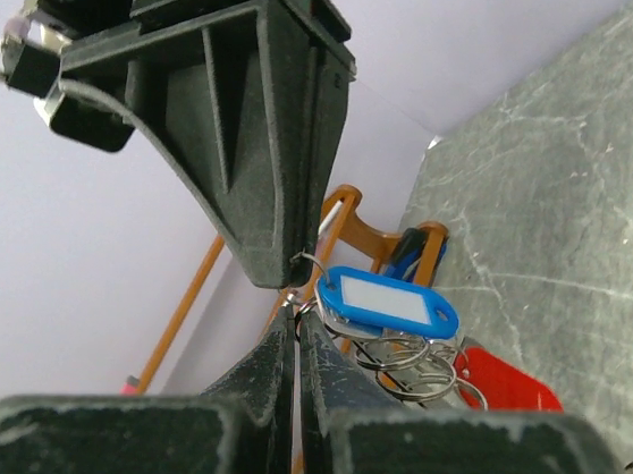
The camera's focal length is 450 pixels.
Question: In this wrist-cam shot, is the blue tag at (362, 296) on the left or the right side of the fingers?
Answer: Right

